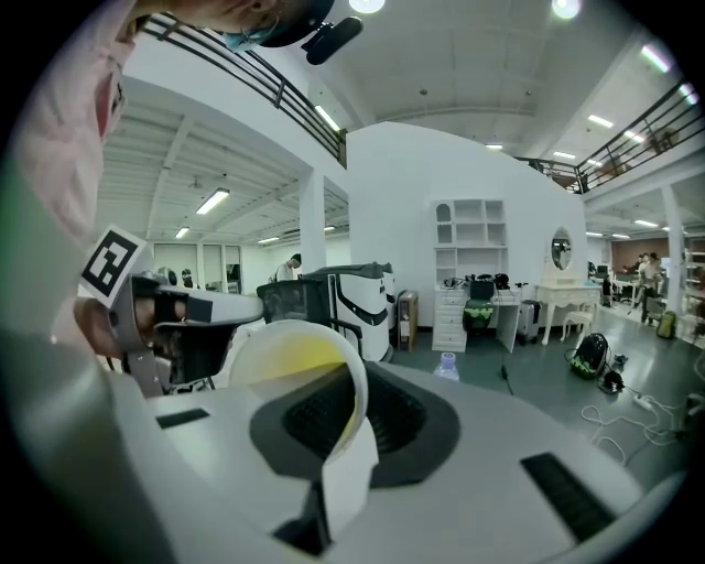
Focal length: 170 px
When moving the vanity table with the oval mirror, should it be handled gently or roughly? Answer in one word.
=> gently
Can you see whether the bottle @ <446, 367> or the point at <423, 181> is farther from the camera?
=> the point at <423, 181>
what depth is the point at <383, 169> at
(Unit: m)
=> about 2.3 m
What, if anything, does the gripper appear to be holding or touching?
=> a white, cup-like object, yellowish inside
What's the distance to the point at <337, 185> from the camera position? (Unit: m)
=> about 2.3 m
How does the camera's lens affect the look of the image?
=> fisheye distortion with dark corners
